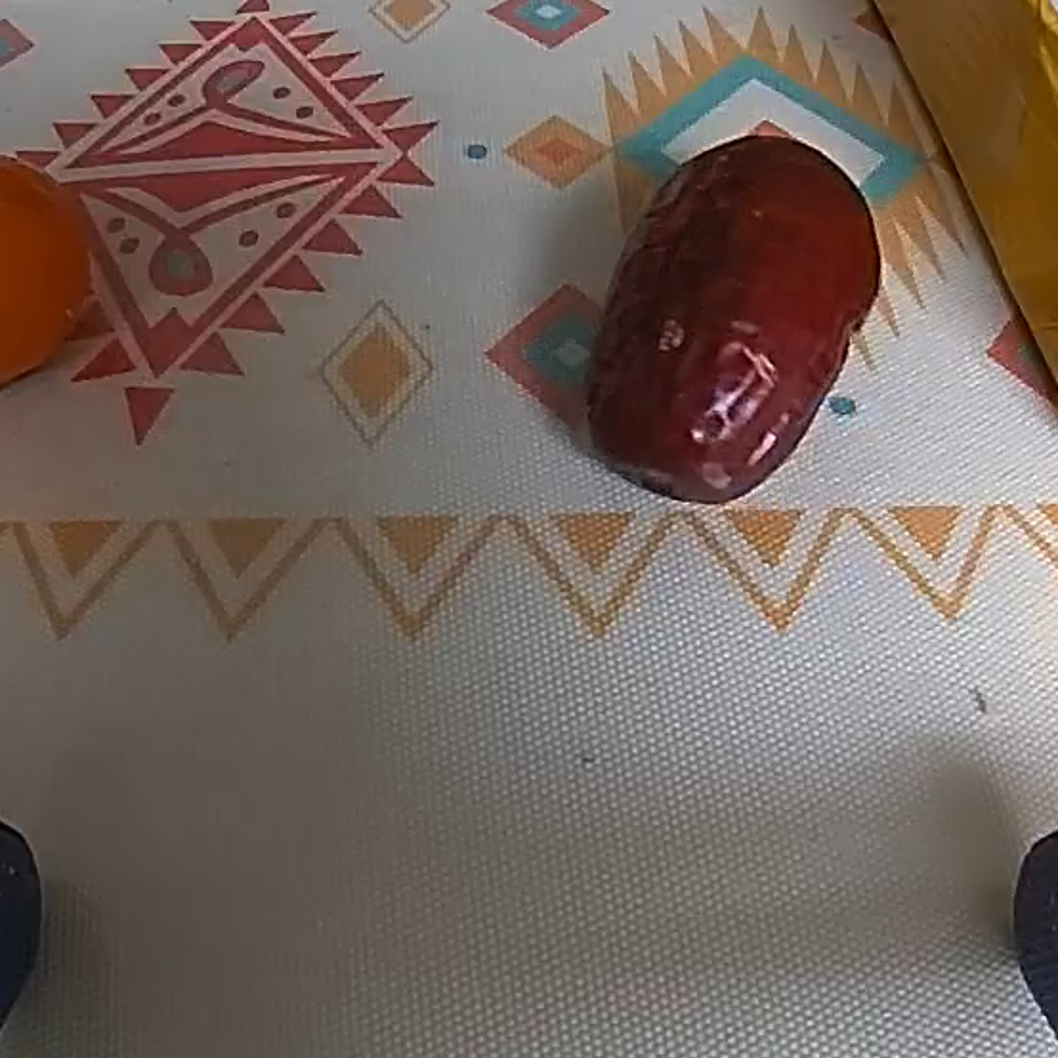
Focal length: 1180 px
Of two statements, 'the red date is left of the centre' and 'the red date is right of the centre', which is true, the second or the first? the second
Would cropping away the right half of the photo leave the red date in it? no
